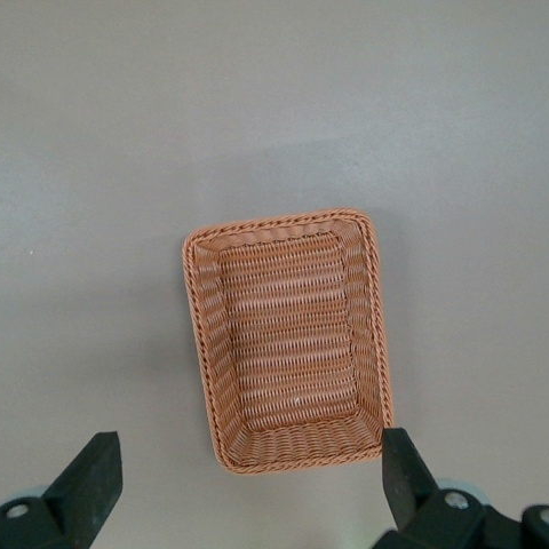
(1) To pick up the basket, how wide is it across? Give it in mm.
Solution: 232
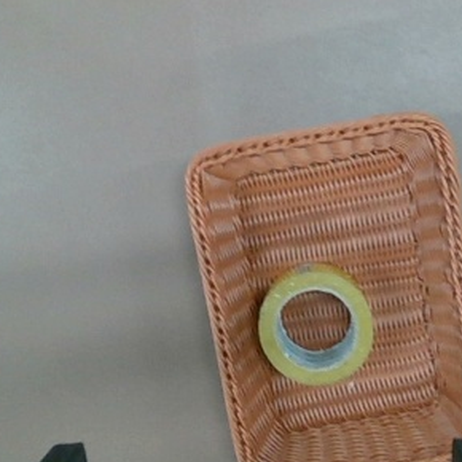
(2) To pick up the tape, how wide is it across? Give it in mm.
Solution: 105
